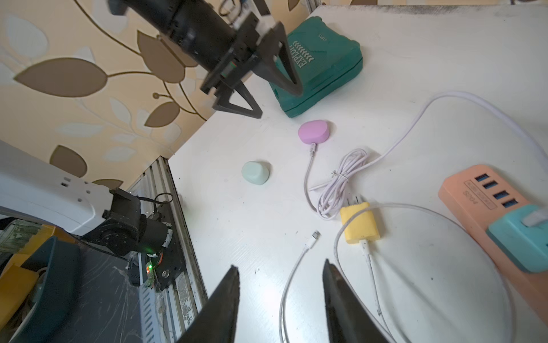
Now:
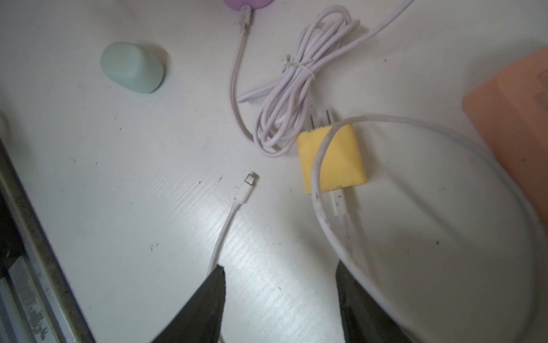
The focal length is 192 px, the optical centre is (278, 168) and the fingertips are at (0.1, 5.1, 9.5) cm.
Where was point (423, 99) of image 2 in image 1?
[413, 191]
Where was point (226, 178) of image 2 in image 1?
[300, 232]
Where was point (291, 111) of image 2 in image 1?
[336, 197]
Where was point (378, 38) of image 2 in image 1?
[385, 158]
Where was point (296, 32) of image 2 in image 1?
[339, 155]
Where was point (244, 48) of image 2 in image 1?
[312, 163]
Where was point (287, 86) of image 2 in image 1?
[334, 185]
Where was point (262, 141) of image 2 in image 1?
[321, 211]
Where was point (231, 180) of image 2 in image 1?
[303, 233]
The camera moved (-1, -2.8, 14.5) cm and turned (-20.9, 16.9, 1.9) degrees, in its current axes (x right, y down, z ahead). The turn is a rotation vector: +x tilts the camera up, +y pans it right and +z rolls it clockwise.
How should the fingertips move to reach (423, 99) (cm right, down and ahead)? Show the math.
Same point in image 1: (413, 191)
Lens distortion: small
Without the rotation = (413, 191) rotated by (20.9, -16.9, -1.9) degrees = (343, 118)
Shift in x = 343 - 423 = -80 px
Pixels from centre = 343 - 278 = 65 px
Depth = (focal length * move right - pixels from centre * move ahead) / shift = (192 * (-1) - 65 * 14.5) / (-80) = (-192 - 942.5) / (-80) = -1134.5 / (-80) = 14.2 cm
Right of the camera ~ 10.7 cm
Down from the camera ~ -4.7 cm
From the fingertips = (right, down, depth) - fingertips = (10.7, -4.7, 14.2) - (0.1, 5.1, 9.5) = (10.6, -9.8, 4.7) cm
Is that point where the fingertips would close? no
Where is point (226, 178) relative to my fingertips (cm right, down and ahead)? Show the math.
Same point in image 1: (300, 232)
Lens distortion: small, but non-square pixels can throw off triangulation
Estimated depth ~ 17.0 cm
Right of the camera = (x - centre x) * depth / focal length = (226 - 278) * 17.0 / 192 = -4.6 cm
Down from the camera = (y - centre y) * depth / focal length = (178 - 168) * 17.0 / 192 = 0.9 cm
From the fingertips = (right, down, depth) - fingertips = (-4.6, 0.9, 17.0) - (0.1, 5.1, 9.5) = (-4.7, -4.2, 7.5) cm
Is that point where the fingertips would close? no
